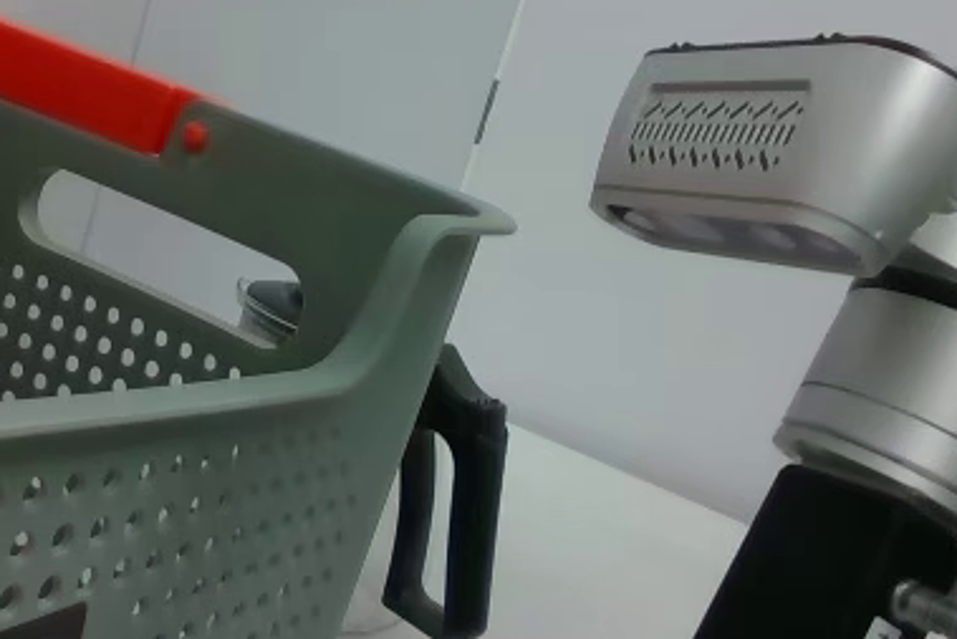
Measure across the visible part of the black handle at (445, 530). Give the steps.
Actual size ≈ 10.0 cm
Edges: (431, 638), (467, 373)
Size in pixels = √((467 - 431)² + (638 - 373)²) = 267 px
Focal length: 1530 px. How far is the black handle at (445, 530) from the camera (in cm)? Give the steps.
Depth = focal length × actual size / size in pixels = 1530 × 10.0 / 267 = 57.3 cm
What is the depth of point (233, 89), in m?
0.729
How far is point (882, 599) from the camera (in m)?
0.352
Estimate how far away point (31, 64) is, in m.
0.493
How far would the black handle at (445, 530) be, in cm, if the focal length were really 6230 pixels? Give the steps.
Depth = focal length × actual size / size in pixels = 6230 × 10.0 / 267 = 233.3 cm
